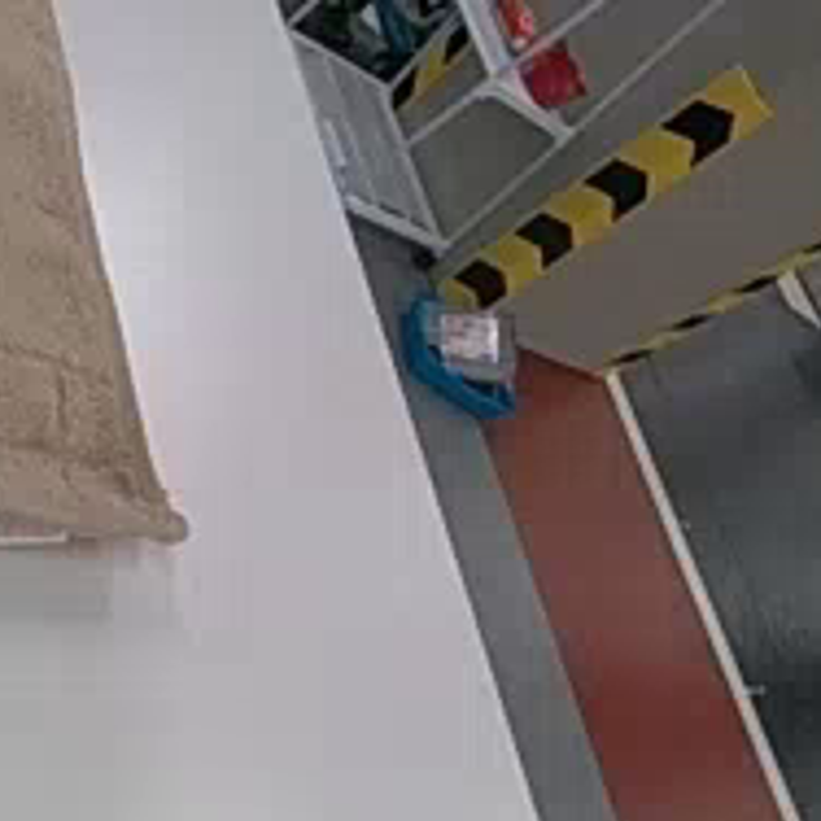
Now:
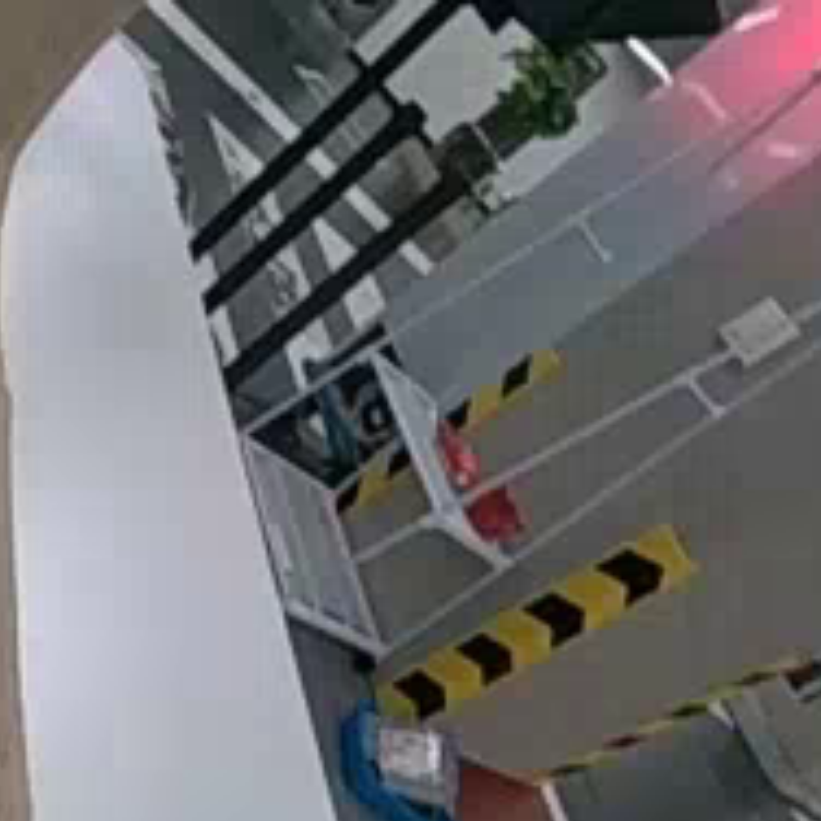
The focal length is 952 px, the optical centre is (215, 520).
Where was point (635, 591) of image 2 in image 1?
[703, 147]
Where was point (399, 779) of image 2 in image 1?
[459, 360]
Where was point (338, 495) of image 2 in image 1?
[393, 88]
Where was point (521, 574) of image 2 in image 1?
[584, 144]
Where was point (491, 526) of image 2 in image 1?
[550, 91]
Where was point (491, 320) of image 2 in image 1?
out of view
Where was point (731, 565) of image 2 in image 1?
[811, 107]
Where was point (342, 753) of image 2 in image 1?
[404, 339]
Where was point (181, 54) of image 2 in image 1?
out of view
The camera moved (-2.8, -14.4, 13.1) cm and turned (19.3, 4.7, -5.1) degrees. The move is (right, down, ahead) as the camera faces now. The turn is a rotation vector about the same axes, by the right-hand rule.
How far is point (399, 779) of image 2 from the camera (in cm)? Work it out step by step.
Match in image 1: (459, 360)
Lens distortion: small
Without the rotation = (459, 360) rotated by (-19.3, -4.7, 5.1) degrees = (376, 702)
Parallax in y = 702 - 779 = -77 px
Pixels from centre = 702 - 520 = 182 px
Depth = (focal length × move down - pixels from centre × move ahead) / parallax = (952 × (-14.4) - 182 × 13.1) / (-77) = (-13708.8 - 2384.2) / (-77) = -16093 / (-77) = 209.0 cm
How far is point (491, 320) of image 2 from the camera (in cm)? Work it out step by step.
Match in image 1: out of view, so can't triangulate
Estimated depth ≈ 255.0 cm
